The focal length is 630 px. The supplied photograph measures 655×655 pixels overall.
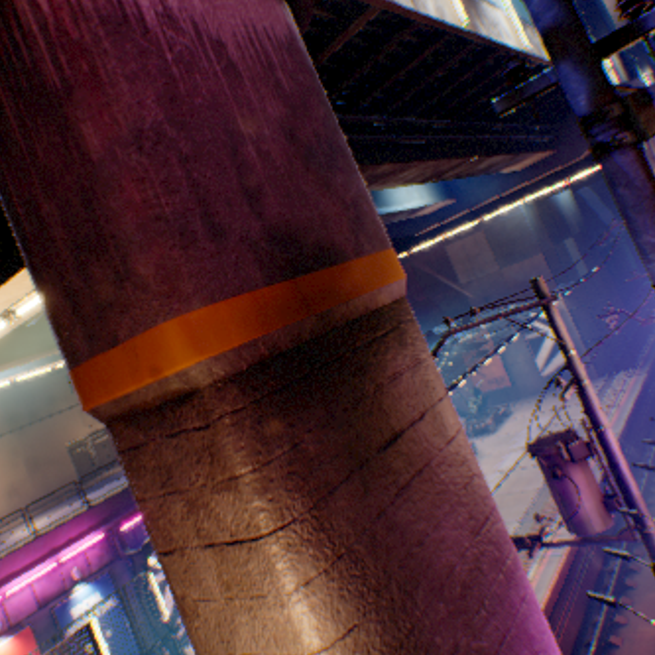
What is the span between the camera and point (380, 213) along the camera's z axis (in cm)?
2778

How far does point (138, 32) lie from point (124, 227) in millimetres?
1527

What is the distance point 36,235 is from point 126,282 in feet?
3.29

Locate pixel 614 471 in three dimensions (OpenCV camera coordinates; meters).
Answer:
(4.80, 2.40, 11.40)

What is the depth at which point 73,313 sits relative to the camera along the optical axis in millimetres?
4415

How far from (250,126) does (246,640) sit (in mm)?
3853

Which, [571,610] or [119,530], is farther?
[119,530]

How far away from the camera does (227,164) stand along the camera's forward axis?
15.3 ft

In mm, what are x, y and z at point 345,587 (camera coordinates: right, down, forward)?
(93, 1725, 4337)

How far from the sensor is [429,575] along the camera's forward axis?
16.8 ft

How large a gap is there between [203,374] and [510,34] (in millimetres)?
16612

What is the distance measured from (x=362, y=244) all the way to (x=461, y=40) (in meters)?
11.8

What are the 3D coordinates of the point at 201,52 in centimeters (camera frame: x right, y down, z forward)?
(-102, -221, 485)

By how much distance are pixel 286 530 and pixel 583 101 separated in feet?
9.99

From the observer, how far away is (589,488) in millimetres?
11552

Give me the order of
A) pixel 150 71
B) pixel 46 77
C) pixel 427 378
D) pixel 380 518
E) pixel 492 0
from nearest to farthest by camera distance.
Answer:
pixel 46 77, pixel 150 71, pixel 380 518, pixel 427 378, pixel 492 0

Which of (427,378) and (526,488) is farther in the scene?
(526,488)

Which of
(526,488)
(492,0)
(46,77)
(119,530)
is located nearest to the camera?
(46,77)

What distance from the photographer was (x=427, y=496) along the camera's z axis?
5.47m

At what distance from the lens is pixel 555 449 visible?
1148cm

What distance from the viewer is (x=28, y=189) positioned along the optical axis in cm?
436

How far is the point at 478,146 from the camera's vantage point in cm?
2341

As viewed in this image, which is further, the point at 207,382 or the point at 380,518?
the point at 380,518
